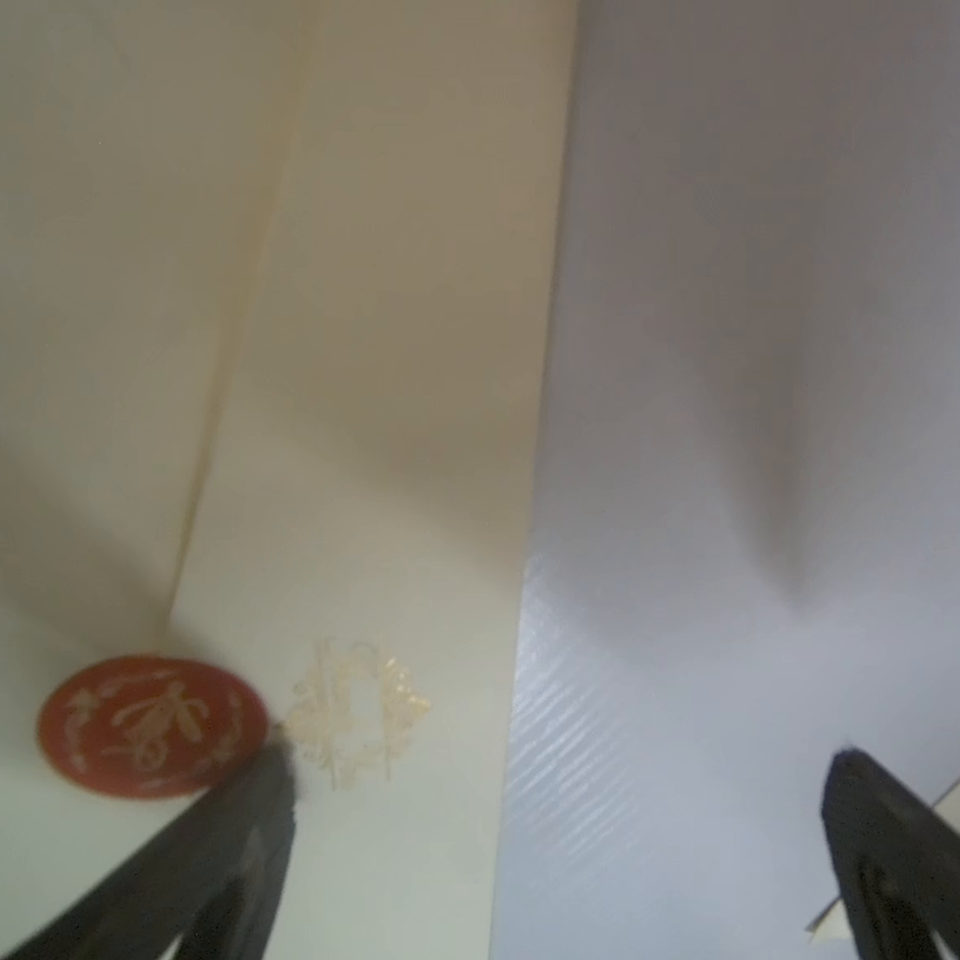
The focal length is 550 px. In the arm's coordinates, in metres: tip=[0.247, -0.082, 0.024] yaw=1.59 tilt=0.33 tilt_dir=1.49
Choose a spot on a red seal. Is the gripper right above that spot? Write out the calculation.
Red seal: at (152, 729)
Going straight down, the gripper lands at: (529, 689)
Gap right in the picture ≈ -0.062 m
Gap up in the picture ≈ 0.014 m, ignoring height (the point only appears below the landing spot because of the viewpoint)
Picture right, in the arm's axes = (cos(yaw), sin(yaw)) = (cos(1.59), sin(1.59)) = (-0.019, 1.000)
Picture up, in the arm's axes = (-sin(yaw), cos(yaw)) = (-1.000, -0.019)
Move = gap right · picture right + gap up · picture up = -0.062 · (-0.019, 1.000) + 0.014 · (-1.000, -0.019) = (-0.013, -0.062) m
New position = tip + move = (0.247, -0.082) + (-0.013, -0.062) = (0.234, -0.144) m
Distance to move = √((-0.013)² + (-0.062)²) = 0.063 m
Lined up (within 0.02 m)? 0.063 ≥ 0.02, so no
